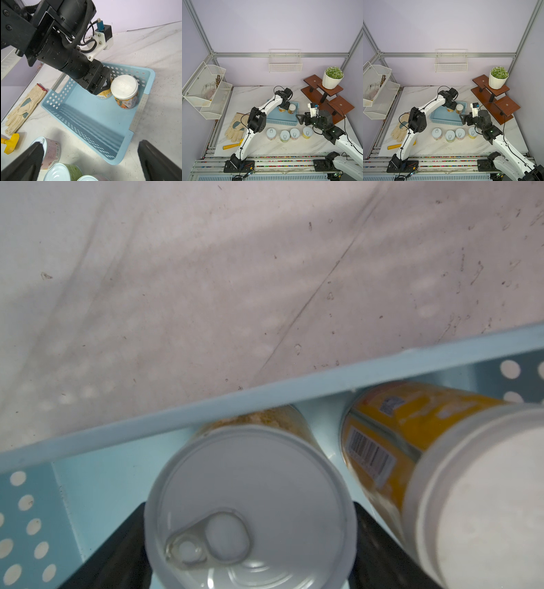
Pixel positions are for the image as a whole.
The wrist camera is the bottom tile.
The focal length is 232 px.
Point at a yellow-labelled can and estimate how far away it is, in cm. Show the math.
Position in the image: (250, 510)
Endpoints: (147, 499), (351, 499)
Apparent size = 351 - 147 = 204 px
Physical size ≈ 6.8 cm
Depth = focal length * physical size / apparent size = 232 * 6.8 / 204 = 7.7 cm
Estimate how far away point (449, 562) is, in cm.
6.7
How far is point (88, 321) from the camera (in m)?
0.14
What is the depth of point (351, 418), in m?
0.13
